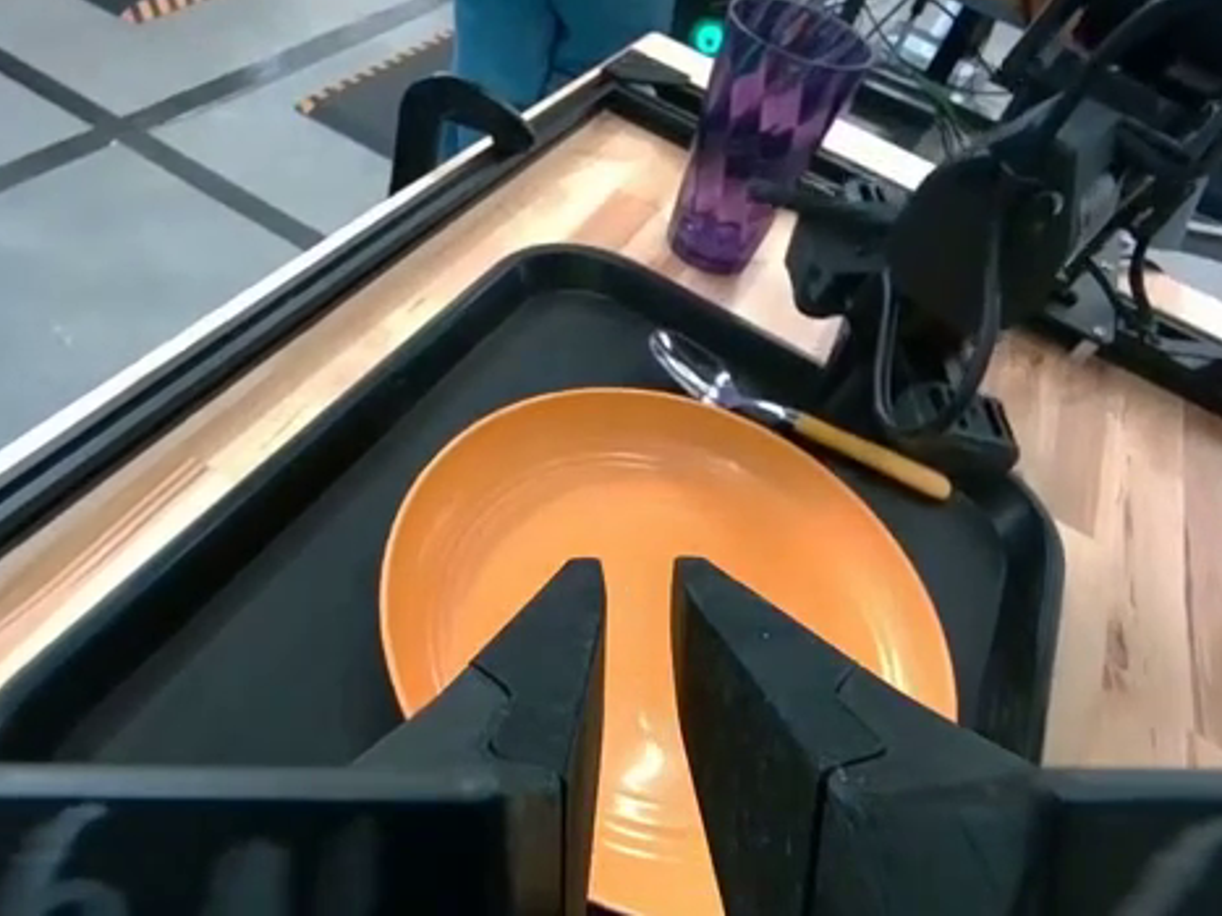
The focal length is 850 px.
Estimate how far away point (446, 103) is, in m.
0.591
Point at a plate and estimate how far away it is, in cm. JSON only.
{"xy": [634, 480], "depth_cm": 43.0}
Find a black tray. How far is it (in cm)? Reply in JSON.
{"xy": [215, 671], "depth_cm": 32.7}
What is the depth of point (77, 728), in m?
0.301
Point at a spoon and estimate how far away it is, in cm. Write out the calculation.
Location: (699, 370)
Endpoints: (650, 346), (937, 499)
Size in the image = √((937 - 650)² + (499 - 346)²) = 325 px
Actual size ≈ 18.7 cm
Distance = focal length × actual size / size in the image = 850 × 18.7 / 325 = 48.9 cm
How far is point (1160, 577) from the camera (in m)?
0.495
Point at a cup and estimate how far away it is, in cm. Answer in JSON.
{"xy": [791, 64], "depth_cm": 48.0}
